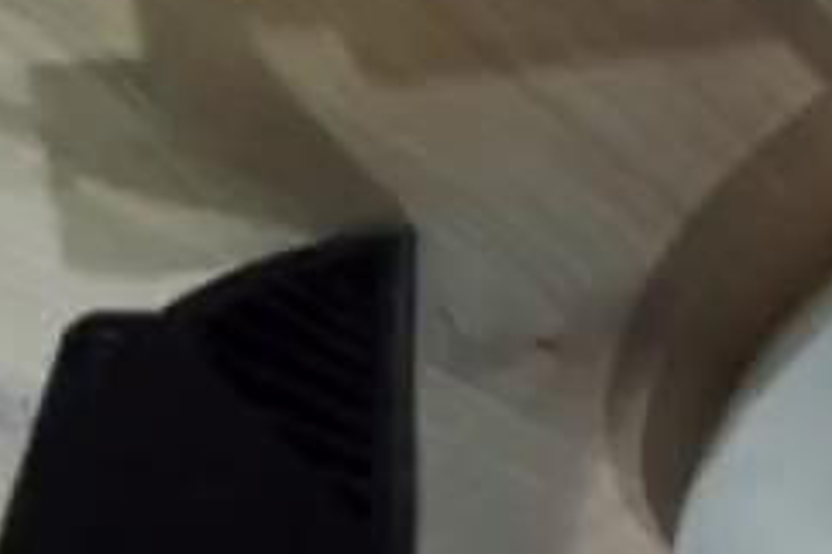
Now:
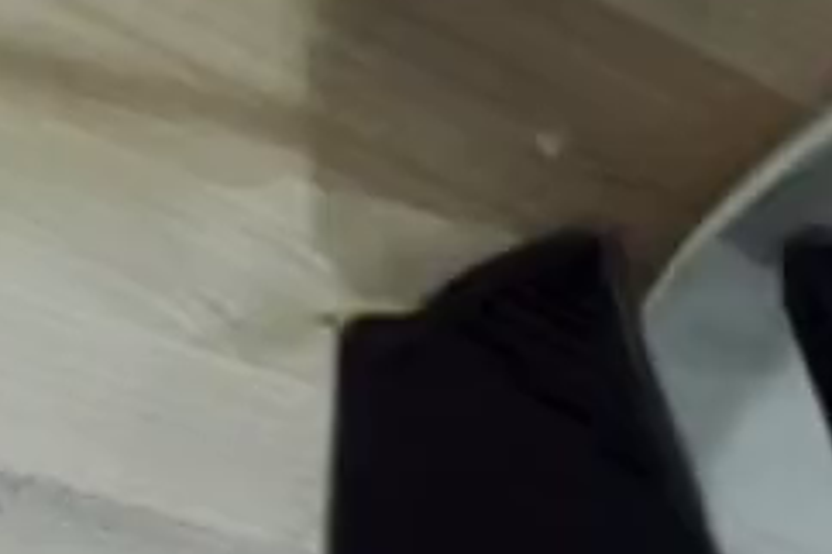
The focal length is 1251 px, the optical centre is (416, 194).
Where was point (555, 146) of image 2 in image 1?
[808, 206]
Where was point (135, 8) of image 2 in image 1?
[502, 28]
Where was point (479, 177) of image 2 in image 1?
[733, 225]
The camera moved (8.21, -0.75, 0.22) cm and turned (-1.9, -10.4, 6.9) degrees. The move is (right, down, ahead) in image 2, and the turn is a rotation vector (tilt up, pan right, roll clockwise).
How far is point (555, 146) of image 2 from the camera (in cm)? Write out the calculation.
Same point in image 1: (808, 206)
Lens distortion: small
Without the rotation = (808, 206) rotated by (1.9, 10.4, -6.9) degrees = (1071, 98)
Shift in x = 1071 - 555 = 516 px
Pixels from centre = 1071 - 416 = 655 px
Depth = (focal length · move right - pixels from centre · move ahead) / shift = (1251 · 8.21 - 655 · 0.22) / 516 = (10270.71 - 144.1) / 516 = 10126.61 / 516 = 19.6 cm
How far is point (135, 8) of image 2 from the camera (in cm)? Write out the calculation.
Same point in image 1: (502, 28)
Lens distortion: small
Without the rotation = (502, 28) rotated by (1.9, 10.4, -6.9) degrees = (712, -43)
Shift in x = 712 - 135 = 577 px
Pixels from centre = 712 - 416 = 296 px
Depth = (focal length · move right - pixels from centre · move ahead) / shift = (1251 · 8.21 - 296 · 0.22) / 577 = (10270.71 - 65.12) / 577 = 10205.59 / 577 = 17.7 cm
